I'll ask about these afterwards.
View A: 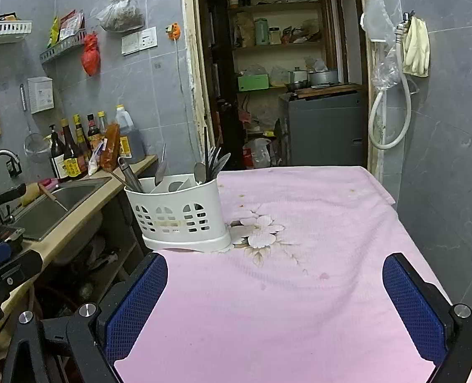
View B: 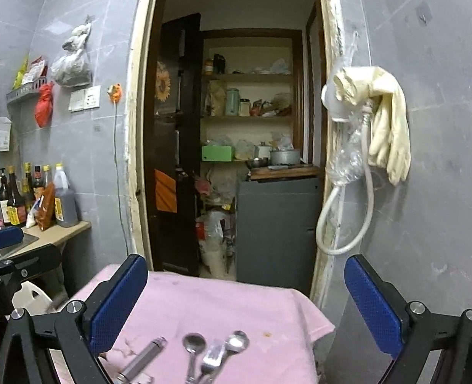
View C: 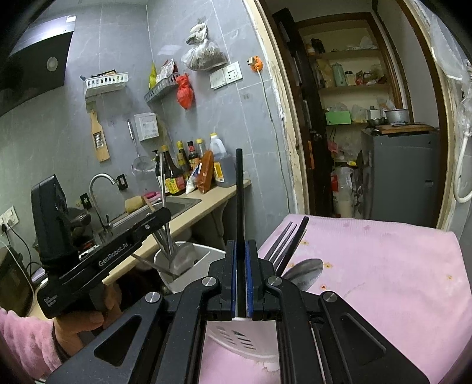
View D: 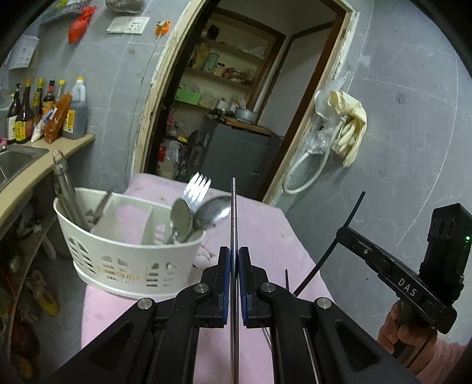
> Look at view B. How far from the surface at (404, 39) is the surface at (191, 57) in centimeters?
141.8
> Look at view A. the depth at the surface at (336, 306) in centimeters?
29.6
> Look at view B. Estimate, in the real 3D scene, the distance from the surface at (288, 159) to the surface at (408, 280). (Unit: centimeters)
103.1
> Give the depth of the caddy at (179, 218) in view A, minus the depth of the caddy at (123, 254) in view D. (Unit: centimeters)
27.9
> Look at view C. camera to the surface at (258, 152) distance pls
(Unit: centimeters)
76.3
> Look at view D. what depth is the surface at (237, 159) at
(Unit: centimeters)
118.8
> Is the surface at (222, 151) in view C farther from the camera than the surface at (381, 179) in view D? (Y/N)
Y
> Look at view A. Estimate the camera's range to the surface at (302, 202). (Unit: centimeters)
55.2
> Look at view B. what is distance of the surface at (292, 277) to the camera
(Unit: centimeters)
119.7
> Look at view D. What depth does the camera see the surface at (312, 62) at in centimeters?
95.7
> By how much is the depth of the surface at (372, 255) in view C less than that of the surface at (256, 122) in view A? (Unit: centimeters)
191.1
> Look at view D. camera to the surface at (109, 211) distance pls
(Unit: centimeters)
18.8
